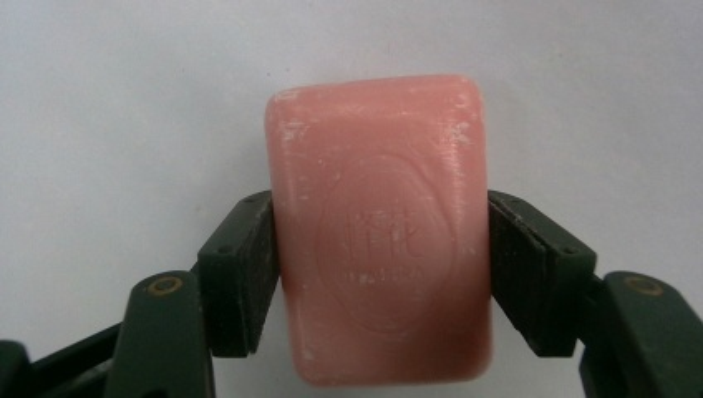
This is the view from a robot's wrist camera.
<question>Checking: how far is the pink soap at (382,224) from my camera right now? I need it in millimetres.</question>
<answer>Roughly 75 millimetres from the viewpoint.</answer>
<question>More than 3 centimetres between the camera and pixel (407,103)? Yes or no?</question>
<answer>yes</answer>
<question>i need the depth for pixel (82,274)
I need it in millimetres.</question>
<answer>118 millimetres.</answer>
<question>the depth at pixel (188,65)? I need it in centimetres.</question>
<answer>Pixel (188,65) sits about 10.9 centimetres away.</answer>
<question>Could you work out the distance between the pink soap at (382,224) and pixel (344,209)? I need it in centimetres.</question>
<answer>Best guess: 0.9 centimetres.</answer>
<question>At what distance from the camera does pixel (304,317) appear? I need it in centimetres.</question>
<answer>Roughly 7.9 centimetres.</answer>
